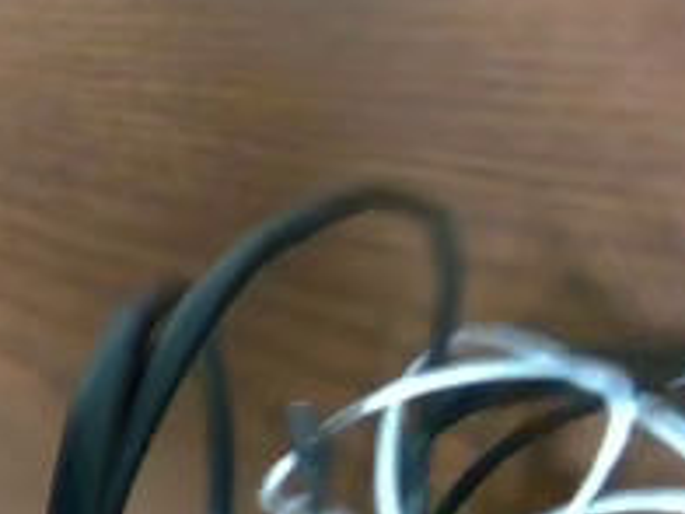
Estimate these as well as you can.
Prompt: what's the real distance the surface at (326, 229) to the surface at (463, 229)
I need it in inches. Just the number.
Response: 1.6

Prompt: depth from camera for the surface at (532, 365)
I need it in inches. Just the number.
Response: 12.6

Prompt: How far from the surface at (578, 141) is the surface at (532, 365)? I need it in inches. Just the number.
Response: 2.4

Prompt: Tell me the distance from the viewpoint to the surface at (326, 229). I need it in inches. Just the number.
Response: 13.9

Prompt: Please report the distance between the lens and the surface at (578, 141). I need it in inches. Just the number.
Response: 13.2

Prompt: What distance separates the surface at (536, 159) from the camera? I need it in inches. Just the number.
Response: 13.3

